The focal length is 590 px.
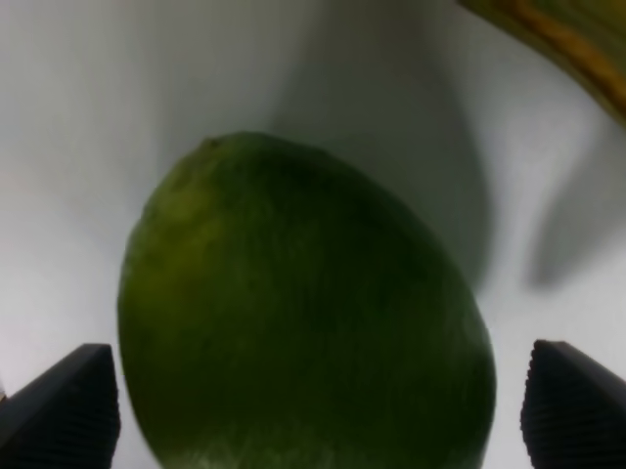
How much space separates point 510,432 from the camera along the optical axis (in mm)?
172

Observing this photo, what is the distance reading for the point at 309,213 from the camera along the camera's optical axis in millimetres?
96

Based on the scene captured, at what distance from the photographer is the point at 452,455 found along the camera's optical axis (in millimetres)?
101

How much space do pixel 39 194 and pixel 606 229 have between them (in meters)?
0.136

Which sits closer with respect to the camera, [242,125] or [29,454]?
[29,454]

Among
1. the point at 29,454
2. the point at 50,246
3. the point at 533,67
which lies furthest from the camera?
the point at 50,246

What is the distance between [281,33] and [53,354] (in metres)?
0.130

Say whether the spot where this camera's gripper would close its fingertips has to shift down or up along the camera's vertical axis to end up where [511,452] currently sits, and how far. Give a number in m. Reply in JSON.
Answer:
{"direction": "down", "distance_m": 0.034}

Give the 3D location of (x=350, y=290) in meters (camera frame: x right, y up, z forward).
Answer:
(0.006, -0.009, 0.096)

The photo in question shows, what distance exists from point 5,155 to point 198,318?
0.278 ft

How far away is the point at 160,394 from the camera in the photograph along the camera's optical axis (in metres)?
0.100

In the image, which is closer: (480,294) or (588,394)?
(588,394)

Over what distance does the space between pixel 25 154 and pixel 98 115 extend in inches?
0.98

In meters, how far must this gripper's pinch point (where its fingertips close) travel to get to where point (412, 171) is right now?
0.049

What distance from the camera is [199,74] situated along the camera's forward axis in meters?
0.127

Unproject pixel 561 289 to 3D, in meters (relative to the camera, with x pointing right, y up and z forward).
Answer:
(0.058, -0.013, 0.141)

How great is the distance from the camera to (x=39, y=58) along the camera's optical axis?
0.433 feet

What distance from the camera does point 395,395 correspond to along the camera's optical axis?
97mm

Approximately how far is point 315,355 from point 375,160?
0.172 feet

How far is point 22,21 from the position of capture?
12.8 centimetres

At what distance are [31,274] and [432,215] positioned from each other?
0.374 ft

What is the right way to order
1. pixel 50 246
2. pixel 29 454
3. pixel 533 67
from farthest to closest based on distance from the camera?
pixel 50 246
pixel 533 67
pixel 29 454

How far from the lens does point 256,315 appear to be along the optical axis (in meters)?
0.095

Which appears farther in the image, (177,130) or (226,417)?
(177,130)

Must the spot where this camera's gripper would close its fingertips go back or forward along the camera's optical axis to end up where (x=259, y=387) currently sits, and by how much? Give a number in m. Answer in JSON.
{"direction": "back", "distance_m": 0.025}

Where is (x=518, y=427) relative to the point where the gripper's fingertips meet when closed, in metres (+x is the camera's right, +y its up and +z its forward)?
(0.055, -0.025, 0.051)

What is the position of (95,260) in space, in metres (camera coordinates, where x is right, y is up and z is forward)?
(-0.060, -0.007, 0.164)
